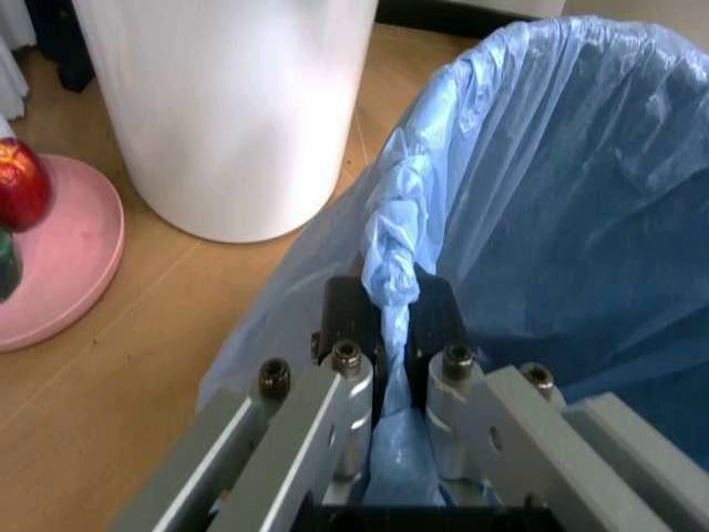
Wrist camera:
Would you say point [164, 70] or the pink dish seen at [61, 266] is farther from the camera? the pink dish seen at [61, 266]
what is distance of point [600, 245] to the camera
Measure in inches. 8.1in
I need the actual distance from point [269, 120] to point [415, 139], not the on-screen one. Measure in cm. 30.3cm
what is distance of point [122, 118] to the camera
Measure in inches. 17.0in
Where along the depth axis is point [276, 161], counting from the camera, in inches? 17.1in
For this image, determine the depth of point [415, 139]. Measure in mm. 126mm
